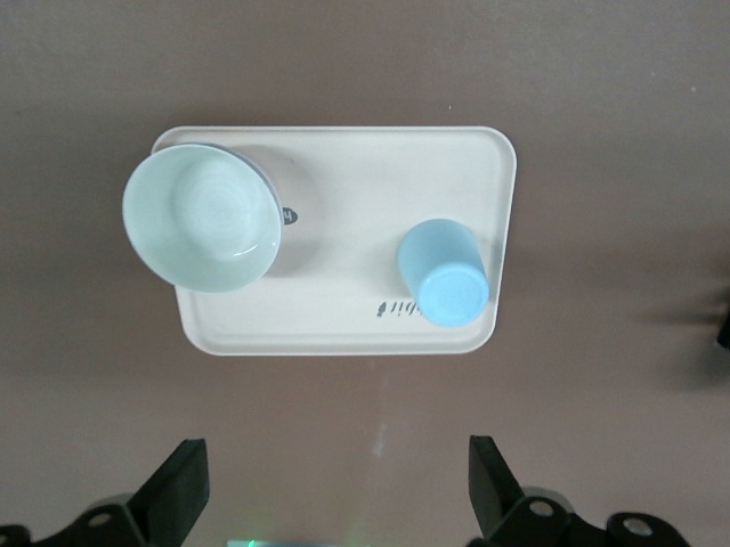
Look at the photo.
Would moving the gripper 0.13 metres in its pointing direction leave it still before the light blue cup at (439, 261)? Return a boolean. true
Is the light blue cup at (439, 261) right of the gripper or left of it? right
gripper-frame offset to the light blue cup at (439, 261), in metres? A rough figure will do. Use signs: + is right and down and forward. [0.06, -0.06, 0.17]
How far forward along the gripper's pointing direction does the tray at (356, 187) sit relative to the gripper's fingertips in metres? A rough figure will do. 0.23
